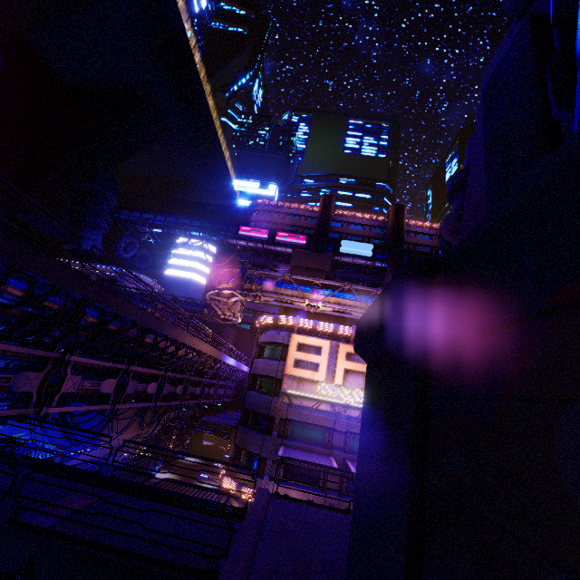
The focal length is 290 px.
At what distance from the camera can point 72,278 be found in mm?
9922

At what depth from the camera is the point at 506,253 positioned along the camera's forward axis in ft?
7.52

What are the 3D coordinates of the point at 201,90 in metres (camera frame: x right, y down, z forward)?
(-20.60, -46.60, 67.62)

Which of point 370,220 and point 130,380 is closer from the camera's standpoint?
point 130,380

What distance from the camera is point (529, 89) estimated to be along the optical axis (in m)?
4.16

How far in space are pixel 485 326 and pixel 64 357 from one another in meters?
15.2

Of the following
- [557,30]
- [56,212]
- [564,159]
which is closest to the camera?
[564,159]

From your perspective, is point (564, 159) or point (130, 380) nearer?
point (564, 159)

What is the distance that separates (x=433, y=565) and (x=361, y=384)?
861 inches

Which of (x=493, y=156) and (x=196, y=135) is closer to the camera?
(x=493, y=156)

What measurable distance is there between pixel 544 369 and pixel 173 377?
26.0 m

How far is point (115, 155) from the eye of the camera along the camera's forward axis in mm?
62719

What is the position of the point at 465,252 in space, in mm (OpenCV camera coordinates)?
(1786, -383, 2953)

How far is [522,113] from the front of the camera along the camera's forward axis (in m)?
4.23

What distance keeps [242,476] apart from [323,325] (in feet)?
44.9

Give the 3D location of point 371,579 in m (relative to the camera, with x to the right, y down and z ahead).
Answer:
(1.13, 4.03, 4.04)

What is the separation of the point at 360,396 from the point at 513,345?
23.0 meters

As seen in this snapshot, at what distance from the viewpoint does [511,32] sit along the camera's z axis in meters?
7.09

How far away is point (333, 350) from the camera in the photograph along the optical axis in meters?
24.7

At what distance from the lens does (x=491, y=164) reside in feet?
15.9

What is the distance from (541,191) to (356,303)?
69.9 ft

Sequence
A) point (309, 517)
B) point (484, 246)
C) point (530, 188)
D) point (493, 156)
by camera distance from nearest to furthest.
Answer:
point (530, 188) → point (484, 246) → point (493, 156) → point (309, 517)

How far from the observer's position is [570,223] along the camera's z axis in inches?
68.1
